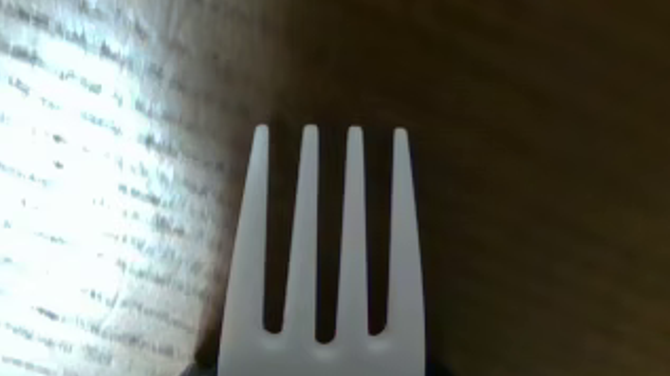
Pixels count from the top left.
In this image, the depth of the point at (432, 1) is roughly 7.1 cm.
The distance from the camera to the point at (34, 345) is 9.3 cm.
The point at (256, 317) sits 8.3 cm from the camera.
